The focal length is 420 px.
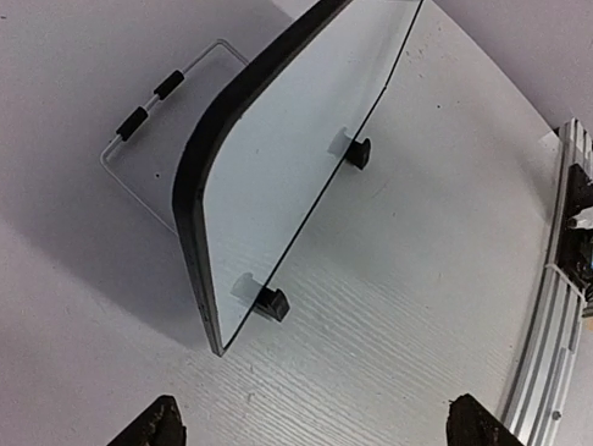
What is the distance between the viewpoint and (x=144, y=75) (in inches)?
12.16

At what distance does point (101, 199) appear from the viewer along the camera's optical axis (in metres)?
0.270

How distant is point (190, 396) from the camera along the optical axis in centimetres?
25.8

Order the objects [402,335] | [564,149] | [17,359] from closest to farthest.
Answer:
[17,359] → [402,335] → [564,149]

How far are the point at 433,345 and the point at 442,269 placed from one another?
2.92 inches

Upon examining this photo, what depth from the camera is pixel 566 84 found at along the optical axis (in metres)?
0.539

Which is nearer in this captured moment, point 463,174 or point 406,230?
point 406,230

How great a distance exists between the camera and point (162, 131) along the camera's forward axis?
30.3 cm

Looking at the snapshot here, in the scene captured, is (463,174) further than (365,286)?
Yes

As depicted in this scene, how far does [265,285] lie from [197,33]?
229 millimetres

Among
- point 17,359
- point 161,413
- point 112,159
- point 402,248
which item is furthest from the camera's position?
point 402,248

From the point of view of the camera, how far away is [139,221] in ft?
0.910

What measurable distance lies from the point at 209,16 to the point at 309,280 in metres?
0.257

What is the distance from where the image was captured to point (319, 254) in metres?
0.329

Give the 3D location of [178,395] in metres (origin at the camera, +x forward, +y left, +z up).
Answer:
(0.255, 0.079, -0.115)

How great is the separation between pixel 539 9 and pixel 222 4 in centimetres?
45.1

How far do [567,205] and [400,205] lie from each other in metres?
0.312

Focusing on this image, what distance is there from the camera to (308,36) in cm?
9.5

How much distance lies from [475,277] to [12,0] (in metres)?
0.517

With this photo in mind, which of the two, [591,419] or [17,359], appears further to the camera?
[591,419]

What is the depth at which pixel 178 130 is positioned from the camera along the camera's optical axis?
12.16 inches

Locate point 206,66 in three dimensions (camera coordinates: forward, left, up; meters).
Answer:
(0.336, 0.079, 0.134)

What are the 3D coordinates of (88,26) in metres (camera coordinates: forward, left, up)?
(0.298, 0.180, 0.165)
